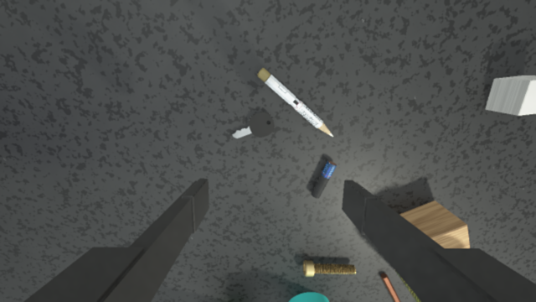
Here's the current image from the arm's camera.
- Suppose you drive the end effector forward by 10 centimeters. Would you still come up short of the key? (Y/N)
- N.
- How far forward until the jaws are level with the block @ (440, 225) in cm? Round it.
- 6 centimeters.
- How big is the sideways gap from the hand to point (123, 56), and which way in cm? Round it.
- Left: 13 centimeters.
